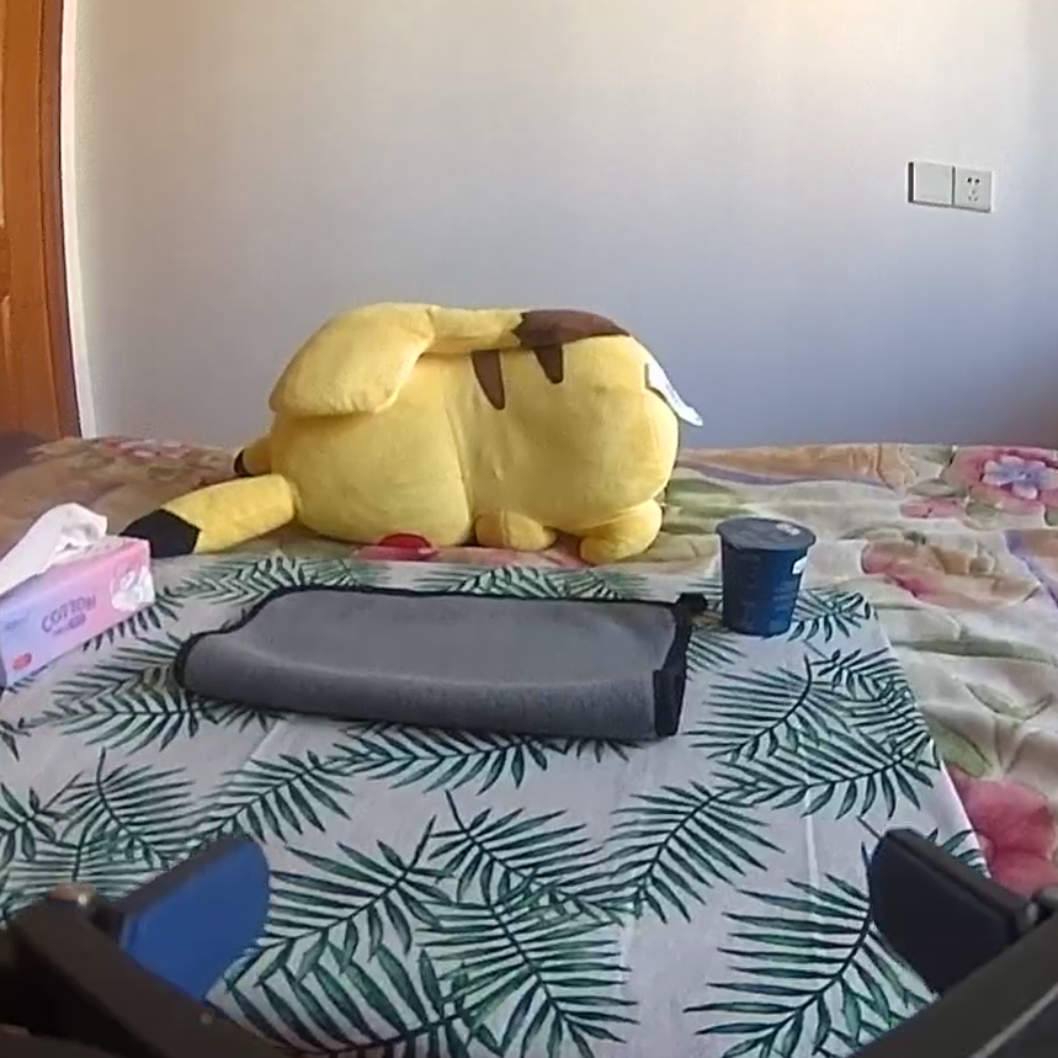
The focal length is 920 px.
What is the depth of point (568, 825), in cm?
39.6
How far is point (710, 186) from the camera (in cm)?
152.6
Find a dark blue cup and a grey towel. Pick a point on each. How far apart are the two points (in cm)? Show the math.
Dark blue cup: pixel (764, 553), depth ≈ 56.0 cm
Grey towel: pixel (490, 664), depth ≈ 50.9 cm
Gap across the image ≈ 17.8 cm
Depth gap = 56.0 - 50.9 = 5.1 cm
Distance = √(gap across the image² + depth gap²) = √(17.8² + 5.1²) = 18.5 cm
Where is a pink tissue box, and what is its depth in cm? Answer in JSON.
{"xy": [11, 636], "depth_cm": 48.7}
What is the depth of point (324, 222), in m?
1.647
